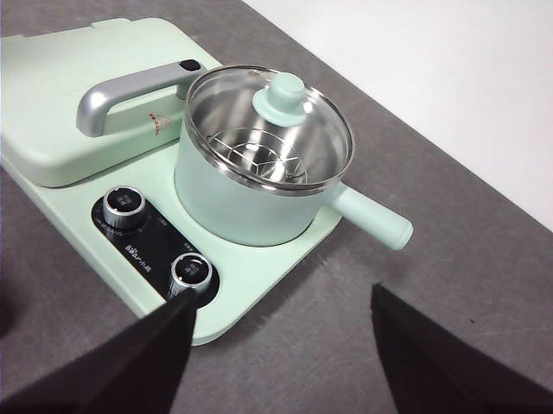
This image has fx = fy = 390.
- Which is further into the scene, point (419,319) or the mint-green small steamer @ (234,203)?
- the mint-green small steamer @ (234,203)
- Would point (47,124) be farther from the viewpoint than point (403,39)?
- no
- Looking at this photo, what's the depth of point (15,177), in centimetres? Roughly is fine.
- 35 centimeters
- Could you estimate how far point (492,228) is from the camera, in centimetres? Roughly is fine.
- 60 centimeters
- More than 30 centimeters between the camera and point (330,20)?
- yes
- what depth is point (7,254) at
I need it in centimetres. Roughly is fine.
- 35 centimeters
